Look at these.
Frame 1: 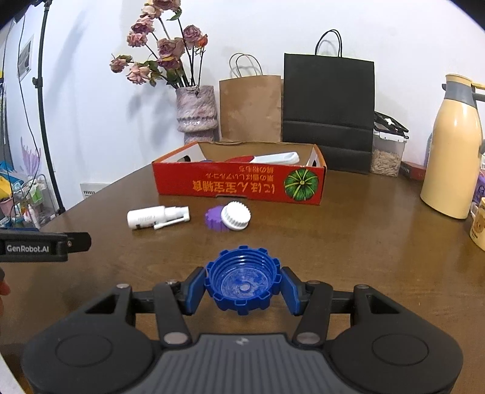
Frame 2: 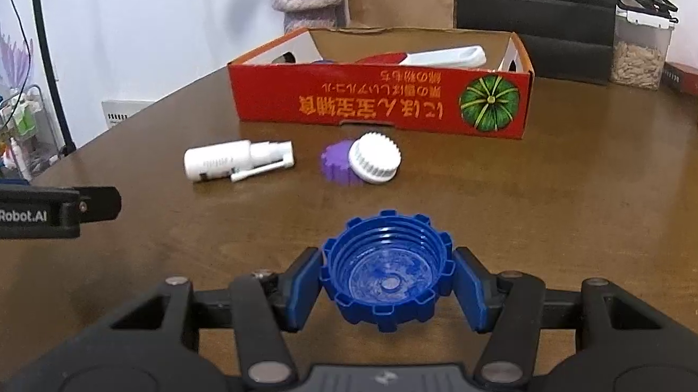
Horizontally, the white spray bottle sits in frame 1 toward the left.
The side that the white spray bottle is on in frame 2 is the left.
